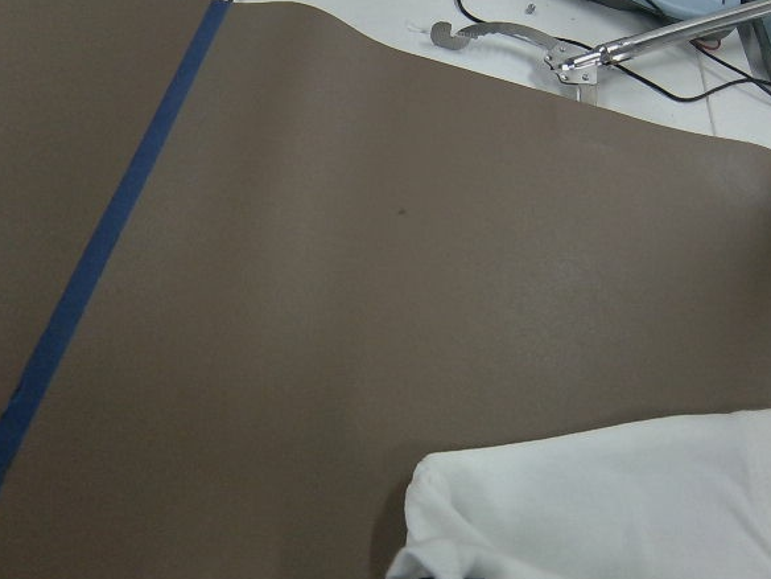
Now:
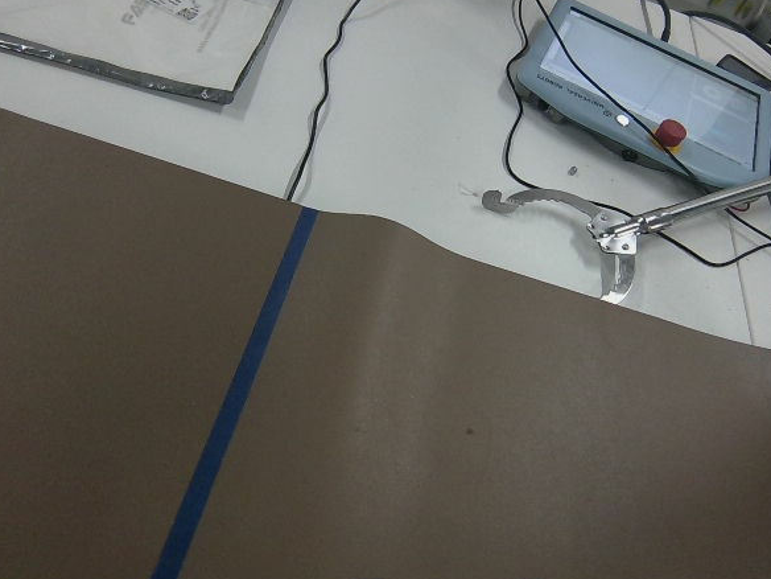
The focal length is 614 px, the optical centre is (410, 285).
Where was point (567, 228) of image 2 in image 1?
[524, 64]
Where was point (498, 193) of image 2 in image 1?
[448, 25]
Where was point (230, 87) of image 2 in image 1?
out of view
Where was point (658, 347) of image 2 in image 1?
[611, 137]
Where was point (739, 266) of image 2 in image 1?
[709, 101]
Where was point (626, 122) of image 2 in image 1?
out of view
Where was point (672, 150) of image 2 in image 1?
out of view
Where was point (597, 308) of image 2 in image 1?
[545, 101]
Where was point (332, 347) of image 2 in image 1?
[245, 129]
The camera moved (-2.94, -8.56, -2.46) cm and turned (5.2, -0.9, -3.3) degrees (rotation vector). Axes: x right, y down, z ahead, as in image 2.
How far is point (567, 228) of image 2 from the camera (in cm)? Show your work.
In image 1: (524, 64)
Lens distortion: small
With the camera's turn undone = (524, 64) rotated by (-5.2, 0.9, 3.3) degrees = (541, 131)
Parallax in y = 131 - 228 = -97 px
Pixels from centre = 131 - 285 = -154 px
Depth = (focal length * move down - pixels from centre * move ahead) / parallax = (614 * (-8.56) - (-154) * (-2.46)) / (-97) = (-5255.84 - 378.84) / (-97) = -5634.68 / (-97) = 58.1 cm
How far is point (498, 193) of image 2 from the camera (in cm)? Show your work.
In image 1: (448, 25)
Lens distortion: small
With the camera's turn undone = (448, 25) rotated by (-5.2, 0.9, 3.3) degrees = (469, 91)
Parallax in y = 91 - 193 = -102 px
Pixels from centre = 91 - 285 = -194 px
Depth = (focal length * move down - pixels from centre * move ahead) / parallax = (614 * (-8.56) - (-194) * (-2.46)) / (-102) = (-5255.84 - 477.24) / (-102) = -5733.08 / (-102) = 56.2 cm
